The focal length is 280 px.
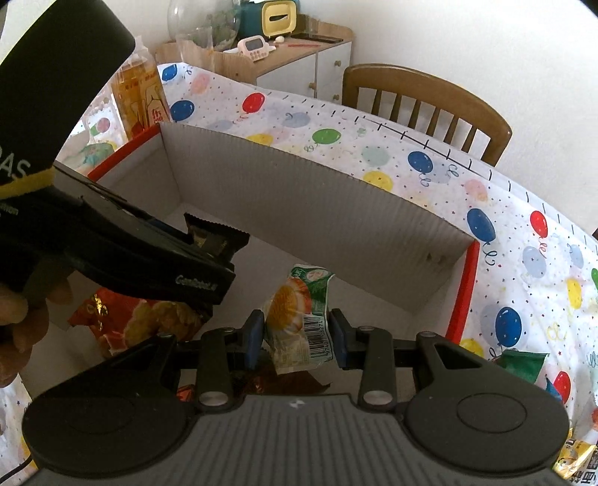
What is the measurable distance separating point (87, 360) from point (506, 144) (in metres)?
0.806

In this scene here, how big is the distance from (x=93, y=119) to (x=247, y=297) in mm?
325

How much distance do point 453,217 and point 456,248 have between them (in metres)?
0.171

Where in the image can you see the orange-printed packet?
(295, 317)

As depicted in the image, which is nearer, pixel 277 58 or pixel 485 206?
pixel 485 206

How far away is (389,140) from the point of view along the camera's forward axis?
372 mm

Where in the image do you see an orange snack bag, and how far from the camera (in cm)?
(142, 317), 16.6 cm

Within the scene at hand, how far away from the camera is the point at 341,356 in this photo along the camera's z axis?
0.097 m

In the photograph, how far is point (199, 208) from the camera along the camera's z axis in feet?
0.934

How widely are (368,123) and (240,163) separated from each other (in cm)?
27.3

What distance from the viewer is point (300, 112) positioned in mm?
413

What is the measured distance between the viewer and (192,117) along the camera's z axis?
412 mm

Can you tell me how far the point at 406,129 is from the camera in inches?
15.55

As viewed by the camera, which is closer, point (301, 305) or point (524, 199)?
point (301, 305)

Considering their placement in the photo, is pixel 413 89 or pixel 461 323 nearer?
pixel 461 323

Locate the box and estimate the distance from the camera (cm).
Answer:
[299,202], 20.1 cm

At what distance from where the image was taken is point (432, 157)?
355 millimetres

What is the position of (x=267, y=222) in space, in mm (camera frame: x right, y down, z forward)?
(-25, -23, 240)

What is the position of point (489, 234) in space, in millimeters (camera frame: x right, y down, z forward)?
(229, -18, 274)

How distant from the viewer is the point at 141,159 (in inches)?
8.55
